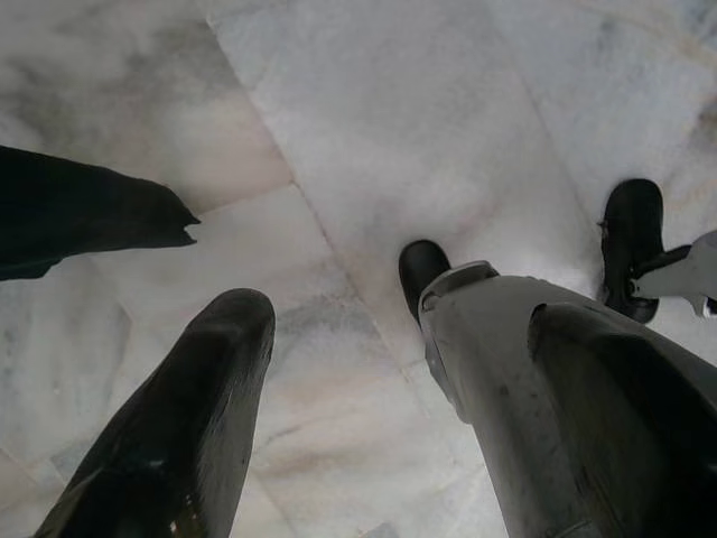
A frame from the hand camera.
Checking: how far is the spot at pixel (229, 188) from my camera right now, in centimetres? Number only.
62.5
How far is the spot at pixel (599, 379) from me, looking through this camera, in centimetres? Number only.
7.3
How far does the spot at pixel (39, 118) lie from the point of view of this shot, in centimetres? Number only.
62.7
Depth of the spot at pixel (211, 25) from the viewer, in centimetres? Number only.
59.3
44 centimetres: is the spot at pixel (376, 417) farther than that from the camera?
yes
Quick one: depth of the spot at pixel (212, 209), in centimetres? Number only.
63.1
